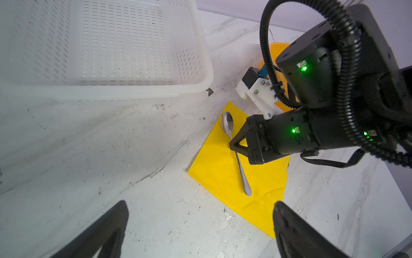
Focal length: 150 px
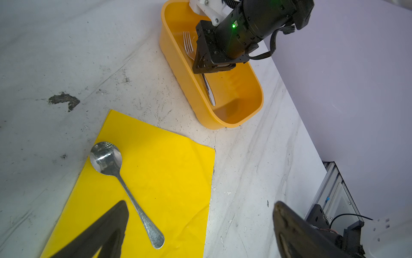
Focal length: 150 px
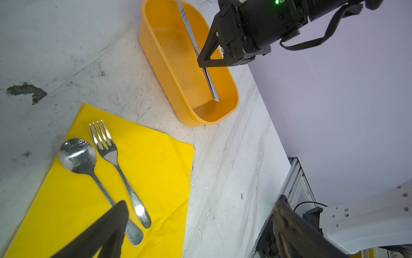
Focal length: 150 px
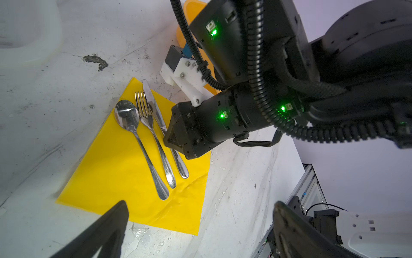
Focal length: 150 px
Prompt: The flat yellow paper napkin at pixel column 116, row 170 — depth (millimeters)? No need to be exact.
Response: Approx. 212 millimetres

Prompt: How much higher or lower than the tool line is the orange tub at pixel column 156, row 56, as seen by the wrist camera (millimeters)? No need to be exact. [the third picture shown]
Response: Up: 77 millimetres

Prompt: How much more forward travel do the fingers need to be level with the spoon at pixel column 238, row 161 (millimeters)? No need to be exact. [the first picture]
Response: Approx. 182 millimetres

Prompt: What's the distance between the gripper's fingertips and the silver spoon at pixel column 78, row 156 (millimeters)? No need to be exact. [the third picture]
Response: Approx. 181 millimetres

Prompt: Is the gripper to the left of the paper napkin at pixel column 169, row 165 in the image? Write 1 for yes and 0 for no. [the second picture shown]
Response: 0

